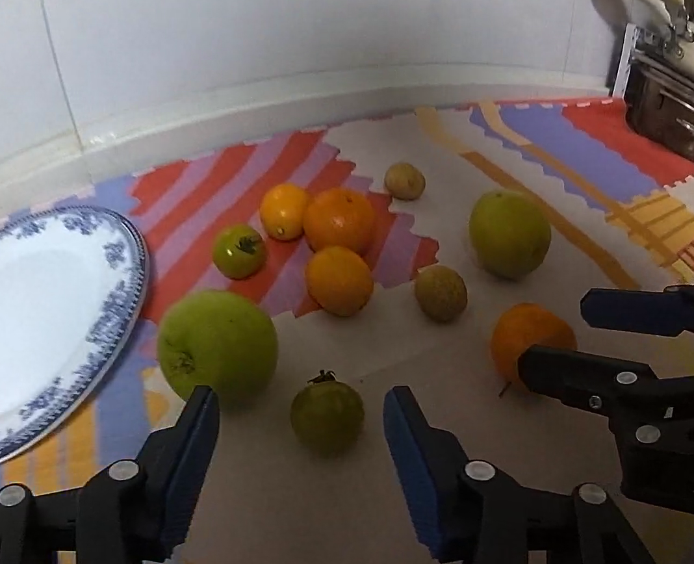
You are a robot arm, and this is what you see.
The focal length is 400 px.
The spot at (313,222) is at a depth of 22cm.
The spot at (76,142) is at a depth of 26cm.
The spot at (334,12) is at a depth of 30cm.
The spot at (589,186) is at a depth of 33cm.
